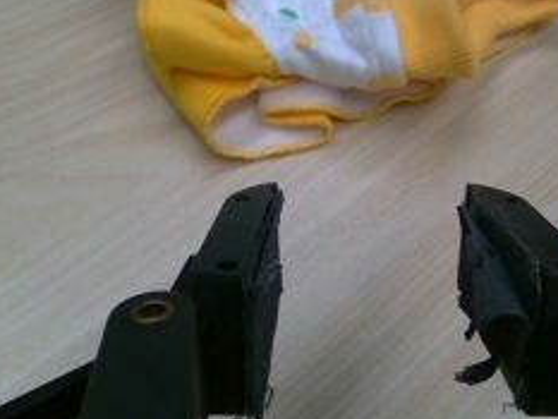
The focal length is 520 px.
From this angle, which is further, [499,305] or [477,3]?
[477,3]

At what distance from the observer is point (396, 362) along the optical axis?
13.5cm

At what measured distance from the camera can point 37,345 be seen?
13.4 centimetres

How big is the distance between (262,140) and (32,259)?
7.7cm

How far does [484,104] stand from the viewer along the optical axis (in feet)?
0.64

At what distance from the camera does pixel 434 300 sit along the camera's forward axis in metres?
0.15

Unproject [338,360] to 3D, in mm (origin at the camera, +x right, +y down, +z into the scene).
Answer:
(16, 39, 134)

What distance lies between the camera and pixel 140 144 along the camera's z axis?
0.567ft

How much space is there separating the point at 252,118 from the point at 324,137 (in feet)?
0.09

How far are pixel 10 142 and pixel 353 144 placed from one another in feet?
0.36

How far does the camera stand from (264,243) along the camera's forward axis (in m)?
0.09

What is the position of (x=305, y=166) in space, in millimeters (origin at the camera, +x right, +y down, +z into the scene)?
(9, -14, 172)

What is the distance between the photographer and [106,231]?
6.04 inches

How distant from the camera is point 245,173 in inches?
6.64

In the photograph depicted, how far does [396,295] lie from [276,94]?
0.249 feet

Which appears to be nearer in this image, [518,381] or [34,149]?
[518,381]

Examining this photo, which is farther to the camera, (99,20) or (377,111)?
(99,20)

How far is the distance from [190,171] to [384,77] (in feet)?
0.23

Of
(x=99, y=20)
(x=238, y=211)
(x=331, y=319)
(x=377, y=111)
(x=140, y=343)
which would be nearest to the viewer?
(x=140, y=343)

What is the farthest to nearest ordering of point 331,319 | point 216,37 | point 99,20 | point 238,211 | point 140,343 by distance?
point 99,20, point 216,37, point 331,319, point 238,211, point 140,343

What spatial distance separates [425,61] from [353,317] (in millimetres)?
87

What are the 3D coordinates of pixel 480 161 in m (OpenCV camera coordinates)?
(0.071, -0.017, 0.177)

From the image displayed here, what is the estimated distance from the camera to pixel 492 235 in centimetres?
8.8
